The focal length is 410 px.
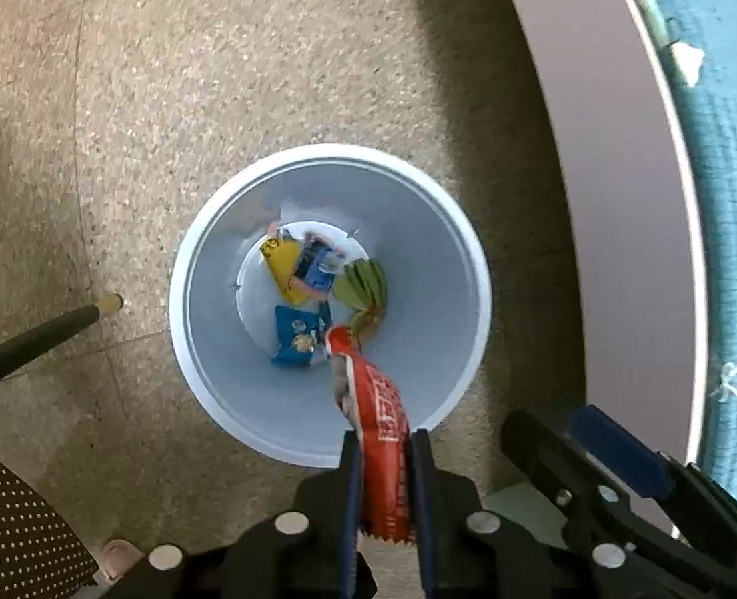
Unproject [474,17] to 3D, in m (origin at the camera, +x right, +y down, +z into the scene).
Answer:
(0.177, -0.499, 0.576)

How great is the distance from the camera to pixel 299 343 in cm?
51.3

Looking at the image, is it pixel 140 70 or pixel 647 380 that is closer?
pixel 647 380

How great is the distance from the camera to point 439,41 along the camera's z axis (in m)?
0.567

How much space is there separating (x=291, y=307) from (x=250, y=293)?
5.8 cm

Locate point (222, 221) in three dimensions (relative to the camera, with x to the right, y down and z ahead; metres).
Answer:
(-0.112, -0.062, 0.298)

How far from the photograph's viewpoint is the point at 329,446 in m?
0.312

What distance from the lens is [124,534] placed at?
1.635 feet

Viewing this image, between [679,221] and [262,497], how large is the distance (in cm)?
61.4

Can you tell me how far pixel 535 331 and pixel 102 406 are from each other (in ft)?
2.248

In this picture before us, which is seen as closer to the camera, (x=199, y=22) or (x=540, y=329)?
(x=199, y=22)

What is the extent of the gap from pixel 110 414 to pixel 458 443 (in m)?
0.542

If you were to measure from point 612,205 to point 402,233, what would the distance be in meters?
0.204

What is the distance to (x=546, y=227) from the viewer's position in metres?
0.628

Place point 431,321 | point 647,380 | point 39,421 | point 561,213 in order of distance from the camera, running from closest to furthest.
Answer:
point 647,380 → point 431,321 → point 39,421 → point 561,213

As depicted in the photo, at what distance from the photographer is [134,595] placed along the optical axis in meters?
0.047

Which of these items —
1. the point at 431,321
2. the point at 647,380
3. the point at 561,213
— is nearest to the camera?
the point at 647,380

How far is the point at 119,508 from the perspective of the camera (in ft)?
1.626

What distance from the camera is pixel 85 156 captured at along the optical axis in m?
0.458

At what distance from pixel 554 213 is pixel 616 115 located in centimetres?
40.7

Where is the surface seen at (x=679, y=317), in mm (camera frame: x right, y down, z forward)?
(218, 6, 227)

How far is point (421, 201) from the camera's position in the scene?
1.049 ft

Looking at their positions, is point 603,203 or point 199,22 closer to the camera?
point 603,203
